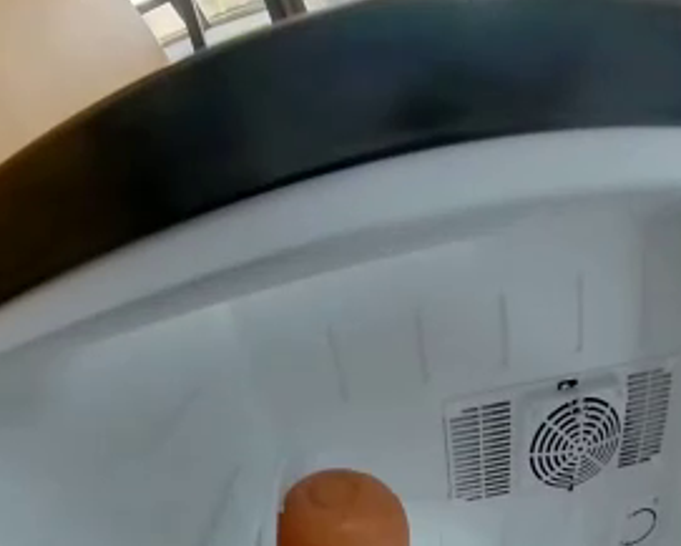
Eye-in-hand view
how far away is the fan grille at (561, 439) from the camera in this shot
262 millimetres, roughly.
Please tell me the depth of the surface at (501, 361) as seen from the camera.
Looks like 262 millimetres.
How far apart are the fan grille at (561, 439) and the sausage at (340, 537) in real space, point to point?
It comes to 245 millimetres.
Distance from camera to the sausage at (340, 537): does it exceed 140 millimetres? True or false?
false
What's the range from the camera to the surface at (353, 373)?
The camera is 260 millimetres from the surface at (353, 373).
